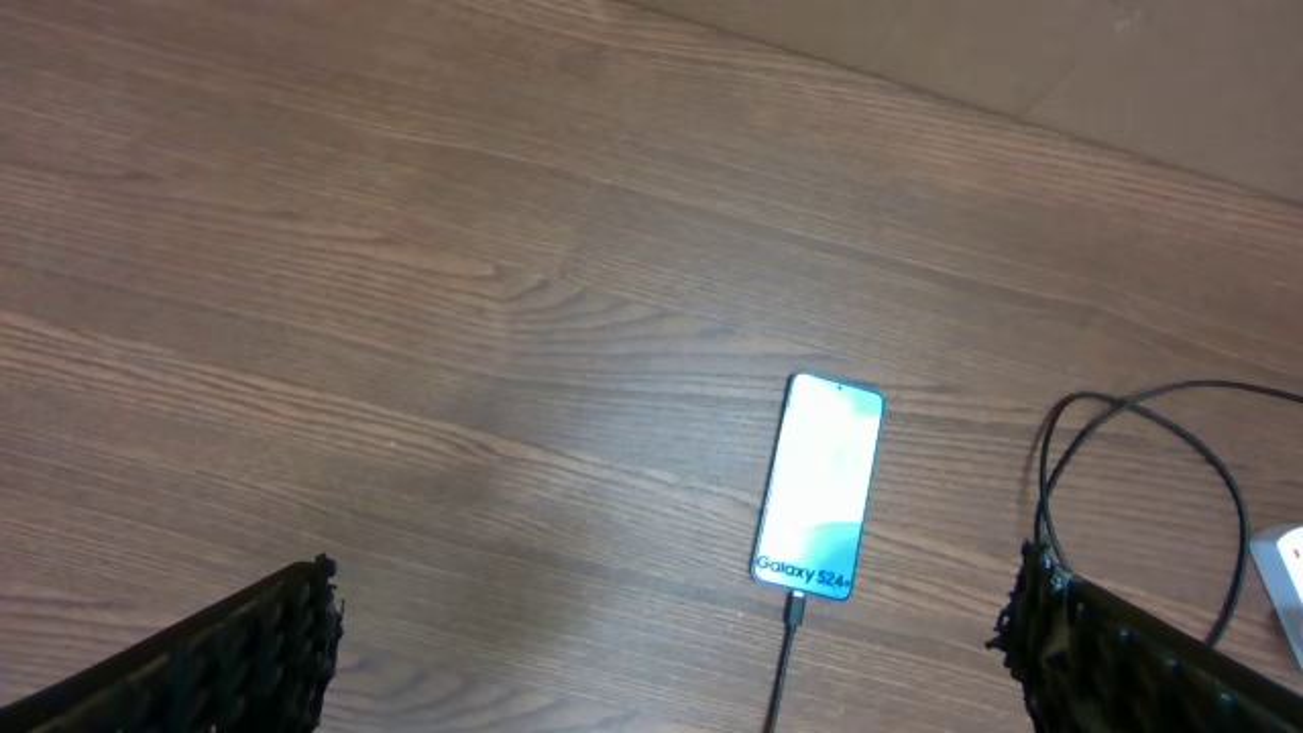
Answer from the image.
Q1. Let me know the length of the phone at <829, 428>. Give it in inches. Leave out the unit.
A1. 6.2

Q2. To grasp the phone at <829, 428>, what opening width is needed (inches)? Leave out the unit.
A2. 3.0

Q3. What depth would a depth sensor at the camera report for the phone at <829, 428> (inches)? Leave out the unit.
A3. 19.6

